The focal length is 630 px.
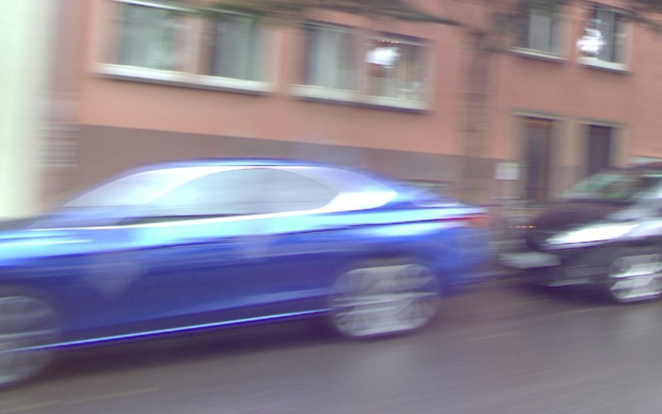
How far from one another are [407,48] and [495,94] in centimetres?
393

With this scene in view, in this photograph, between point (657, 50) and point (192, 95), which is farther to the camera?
point (657, 50)

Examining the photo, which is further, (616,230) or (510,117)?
(510,117)

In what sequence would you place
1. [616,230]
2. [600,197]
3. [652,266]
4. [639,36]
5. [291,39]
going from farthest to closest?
[639,36], [291,39], [600,197], [652,266], [616,230]

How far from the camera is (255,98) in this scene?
37.4 ft

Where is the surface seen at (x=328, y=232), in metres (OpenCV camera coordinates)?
(-0.01, 0.19, 5.10)

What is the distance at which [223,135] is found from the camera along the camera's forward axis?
1129 centimetres

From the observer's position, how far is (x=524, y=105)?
12.9m

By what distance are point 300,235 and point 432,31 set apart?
8403mm

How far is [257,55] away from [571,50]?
6.89m

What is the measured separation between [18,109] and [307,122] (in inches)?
175

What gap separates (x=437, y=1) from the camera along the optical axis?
12.3 meters

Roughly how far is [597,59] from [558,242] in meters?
8.83

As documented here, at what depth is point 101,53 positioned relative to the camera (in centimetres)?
1077

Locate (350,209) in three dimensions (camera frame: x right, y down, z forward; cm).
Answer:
(17, 2, 520)

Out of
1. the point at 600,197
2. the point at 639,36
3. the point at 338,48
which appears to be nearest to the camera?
the point at 600,197

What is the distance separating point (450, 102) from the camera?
12494 mm

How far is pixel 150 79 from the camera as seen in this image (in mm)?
10902

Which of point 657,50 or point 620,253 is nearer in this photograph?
point 620,253

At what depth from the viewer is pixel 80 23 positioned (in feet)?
34.6

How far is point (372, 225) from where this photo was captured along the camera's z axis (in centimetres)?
522

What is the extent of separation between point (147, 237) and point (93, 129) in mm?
6700

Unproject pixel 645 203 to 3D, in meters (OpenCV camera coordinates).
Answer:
(3.35, -0.01, 6.32)
